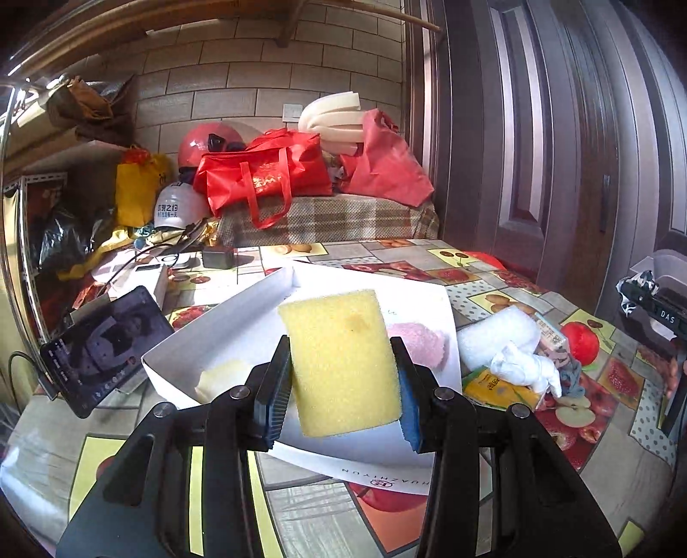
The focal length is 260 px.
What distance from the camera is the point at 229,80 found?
2.638ft

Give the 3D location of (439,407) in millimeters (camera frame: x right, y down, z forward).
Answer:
(31, 39, 71)

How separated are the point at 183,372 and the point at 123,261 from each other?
68.0cm

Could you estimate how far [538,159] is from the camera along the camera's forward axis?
636 millimetres

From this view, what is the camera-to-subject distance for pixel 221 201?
2.239 ft

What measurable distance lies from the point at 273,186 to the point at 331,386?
706mm

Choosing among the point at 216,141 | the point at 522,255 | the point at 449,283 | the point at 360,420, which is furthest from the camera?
the point at 522,255

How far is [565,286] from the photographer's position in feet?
1.671

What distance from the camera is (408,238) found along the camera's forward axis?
0.863 meters

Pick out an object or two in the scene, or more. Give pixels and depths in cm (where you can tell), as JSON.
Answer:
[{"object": "white box", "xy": [172, 350], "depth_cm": 20.9}, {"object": "phone", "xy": [101, 348]}]

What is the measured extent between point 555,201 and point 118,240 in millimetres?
1408

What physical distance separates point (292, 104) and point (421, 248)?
2.697ft

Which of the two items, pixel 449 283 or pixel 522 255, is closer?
pixel 449 283

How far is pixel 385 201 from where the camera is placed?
0.824 m

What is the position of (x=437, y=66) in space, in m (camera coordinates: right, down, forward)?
(0.398, -0.877, 0.761)

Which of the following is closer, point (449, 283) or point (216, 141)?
point (449, 283)

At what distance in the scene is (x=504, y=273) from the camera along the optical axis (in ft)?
1.853

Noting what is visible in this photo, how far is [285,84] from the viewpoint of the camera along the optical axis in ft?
2.918
